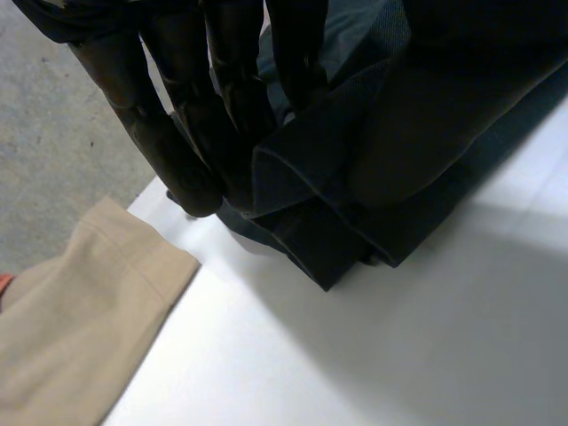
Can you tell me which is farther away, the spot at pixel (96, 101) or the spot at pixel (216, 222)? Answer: The spot at pixel (96, 101).
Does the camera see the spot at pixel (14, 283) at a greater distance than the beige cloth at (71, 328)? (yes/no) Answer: Yes.
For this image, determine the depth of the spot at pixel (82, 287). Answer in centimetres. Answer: 24.6 cm.
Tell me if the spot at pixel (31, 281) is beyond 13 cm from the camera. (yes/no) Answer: Yes.
